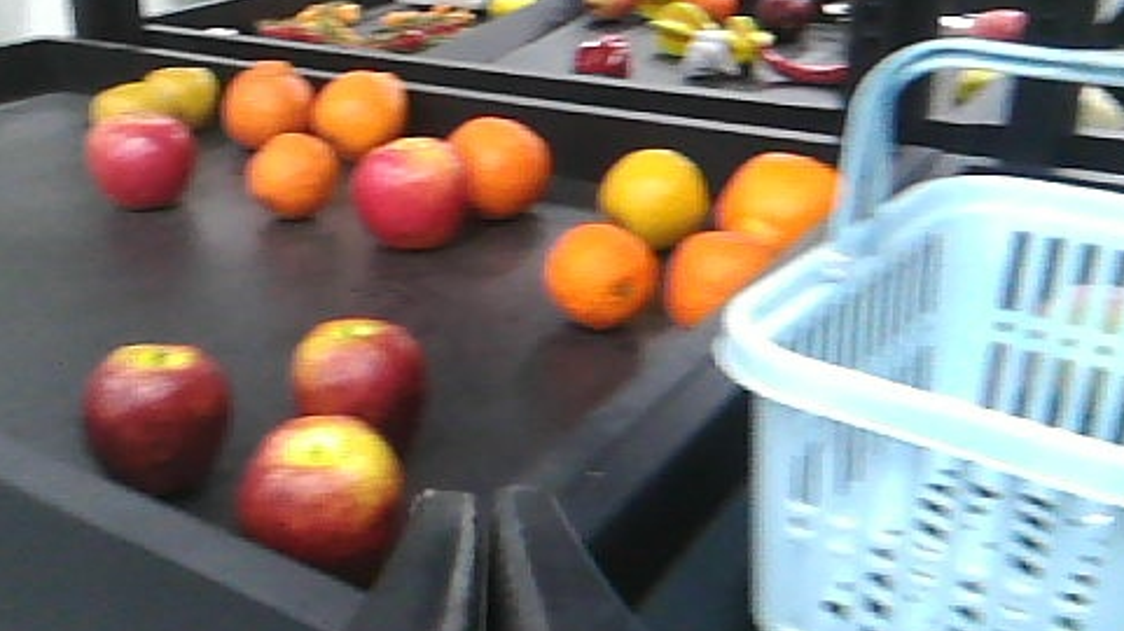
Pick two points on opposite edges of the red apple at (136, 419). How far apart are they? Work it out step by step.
Physical size ≈ 7.4 cm
Opposite edges: (85, 419), (230, 419)
Size in pixels = 230 − 85 = 145 px
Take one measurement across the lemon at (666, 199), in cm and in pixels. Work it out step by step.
Physical size ≈ 8.8 cm
Opposite edges: (612, 163), (701, 223)
Size in pixels = √((701 − 612)² + (223 − 163)²) = 107 px
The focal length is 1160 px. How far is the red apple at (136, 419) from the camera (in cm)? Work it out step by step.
Distance from the camera = focal length × physical size ÷ size in pixels = 1160 × 7.4 ÷ 145 = 59.2 cm
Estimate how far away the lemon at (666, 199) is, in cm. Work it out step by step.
Distance from the camera = focal length × physical size ÷ size in pixels = 1160 × 8.8 ÷ 107 = 95.4 cm
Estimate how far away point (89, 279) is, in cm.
93.9
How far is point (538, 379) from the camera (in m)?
0.754
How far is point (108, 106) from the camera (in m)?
1.252
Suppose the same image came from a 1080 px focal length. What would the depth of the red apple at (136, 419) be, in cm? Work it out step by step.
Distance from the camera = focal length × physical size ÷ size in pixels = 1080 × 7.4 ÷ 145 = 55.1 cm
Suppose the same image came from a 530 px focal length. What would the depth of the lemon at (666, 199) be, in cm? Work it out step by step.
Distance from the camera = focal length × physical size ÷ size in pixels = 530 × 8.8 ÷ 107 = 43.6 cm
